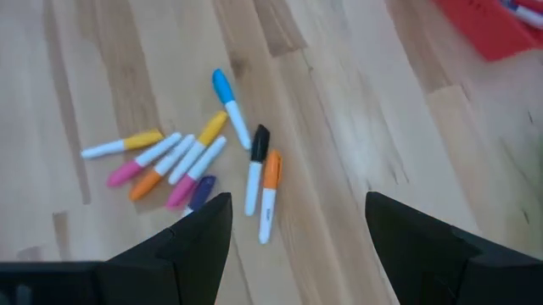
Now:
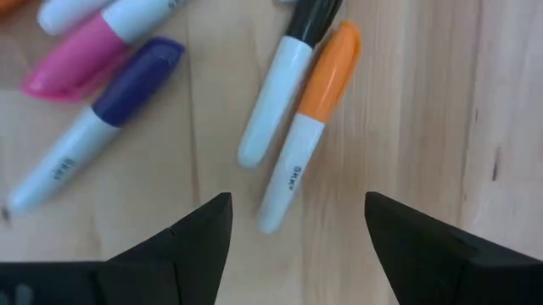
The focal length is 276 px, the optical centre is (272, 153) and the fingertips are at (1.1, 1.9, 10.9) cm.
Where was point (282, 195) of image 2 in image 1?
[265, 223]
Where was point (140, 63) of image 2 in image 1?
[201, 186]
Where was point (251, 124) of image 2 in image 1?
[246, 197]
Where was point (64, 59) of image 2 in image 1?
[178, 191]
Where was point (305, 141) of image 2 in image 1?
[269, 197]
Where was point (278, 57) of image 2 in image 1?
[250, 169]
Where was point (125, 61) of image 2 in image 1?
[196, 187]
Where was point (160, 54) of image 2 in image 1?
[207, 181]
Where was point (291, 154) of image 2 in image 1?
[265, 204]
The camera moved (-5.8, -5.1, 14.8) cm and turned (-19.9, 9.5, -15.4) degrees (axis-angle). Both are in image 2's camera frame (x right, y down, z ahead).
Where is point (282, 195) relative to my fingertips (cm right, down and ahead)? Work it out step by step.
Match in image 1: (265, 223)
Lens distortion: small
Corrected for the turn = (265, 223) rotated by (19.9, -9.5, 15.4) degrees = (214, 116)
Disparity in y = 116 - 195 = -79 px
Pixels from centre = 116 - 153 = -37 px
Depth = (focal length × move down - pixels from centre × move ahead) / disparity = (276 × (-5.1) - (-37) × 14.8) / (-79) = (-1407.6 - (-547.6)) / (-79) = -860 / (-79) = 10.9 cm
Right of the camera = (x - centre x) × depth / focal length = (282 - 272) × 10.9 / 276 = 0.4 cm
Down from the camera = (y - centre y) × depth / focal length = (195 - 153) × 10.9 / 276 = 1.7 cm
From the fingertips = (right, down, depth) - fingertips = (0.4, 1.7, 10.9) - (1.1, 1.9, 10.9) = (-0.7, -0.2, 0.0) cm
Between the fingers? yes
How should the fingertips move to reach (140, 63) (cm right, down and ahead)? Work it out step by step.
Match in image 1: (201, 186)
Lens distortion: small, but the shift is too small to rely on once the turn is undone
Depth ≈ 9.7 cm
Right of the camera = (x - centre x) × depth / focal length = (140 - 272) × 9.7 / 276 = -4.6 cm
Down from the camera = (y - centre y) × depth / focal length = (63 - 153) × 9.7 / 276 = -3.2 cm
From the fingertips = (right, down, depth) - fingertips = (-4.6, -3.2, 9.7) - (1.1, 1.9, 10.9) = (-5.7, -5.1, -1.2) cm
Between the fingers? no
